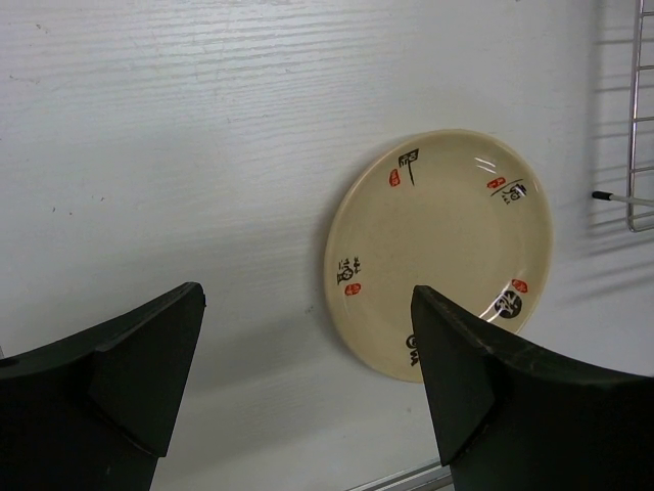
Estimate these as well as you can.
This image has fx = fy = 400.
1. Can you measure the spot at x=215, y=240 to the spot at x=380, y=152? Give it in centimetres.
10.5 centimetres
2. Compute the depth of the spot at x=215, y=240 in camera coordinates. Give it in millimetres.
212 millimetres
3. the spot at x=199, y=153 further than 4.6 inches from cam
yes
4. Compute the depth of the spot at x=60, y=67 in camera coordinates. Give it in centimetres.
17.9 centimetres
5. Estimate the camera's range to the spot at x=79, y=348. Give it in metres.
0.086 metres
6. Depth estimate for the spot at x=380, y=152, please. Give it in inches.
9.0 inches
